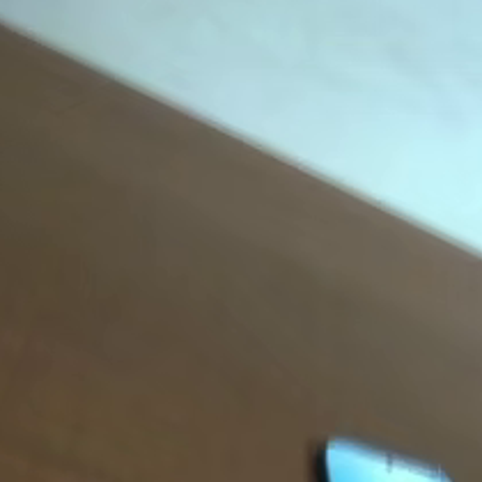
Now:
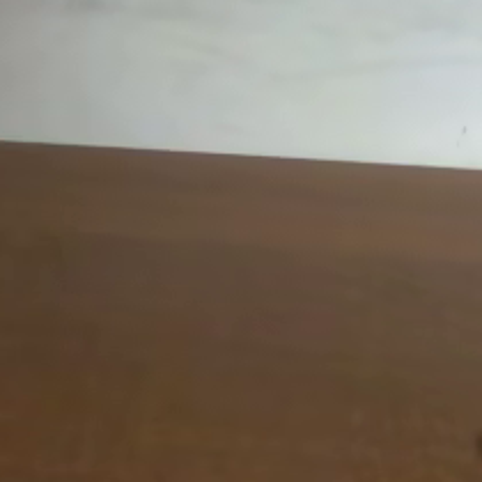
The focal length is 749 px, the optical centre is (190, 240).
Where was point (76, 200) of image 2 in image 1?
[12, 89]
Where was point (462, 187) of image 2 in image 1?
[368, 217]
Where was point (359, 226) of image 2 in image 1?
[268, 217]
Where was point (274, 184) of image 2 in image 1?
[204, 148]
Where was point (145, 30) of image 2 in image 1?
out of view
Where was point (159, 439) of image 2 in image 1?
[22, 347]
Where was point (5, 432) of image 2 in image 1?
out of view
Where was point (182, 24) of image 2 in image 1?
out of view
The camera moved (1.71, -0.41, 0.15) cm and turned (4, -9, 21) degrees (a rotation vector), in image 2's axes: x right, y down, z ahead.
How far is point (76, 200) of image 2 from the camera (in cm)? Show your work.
Match in image 1: (12, 89)
Lens distortion: small
Corrected for the turn = (12, 89) rotated by (-4, 9, -21) degrees = (100, 195)
Shift in x = 100 − 76 = 24 px
Pixels from centre = 100 − 190 = -90 px
Depth = (focal length × move right − pixels from centre × move ahead) ÷ shift = (749 × 1.71 − (-90) × 0.15) ÷ 24 = (1280.79 − (-13.5)) ÷ 24 = 1294.29 ÷ 24 = 53.9 cm
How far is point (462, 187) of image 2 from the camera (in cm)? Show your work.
Match in image 1: (368, 217)
Lens distortion: small
Corrected for the turn = (368, 217) rotated by (-4, 9, -21) degrees = (483, 181)
Shift in x = 483 − 462 = 21 px
Pixels from centre = 483 − 190 = 293 px
Depth = (focal length × move right − pixels from centre × move ahead) ÷ shift = (749 × 1.71 − 293 × 0.15) ÷ 21 = (1280.79 − 43.95) ÷ 21 = 1236.84 ÷ 21 = 58.9 cm
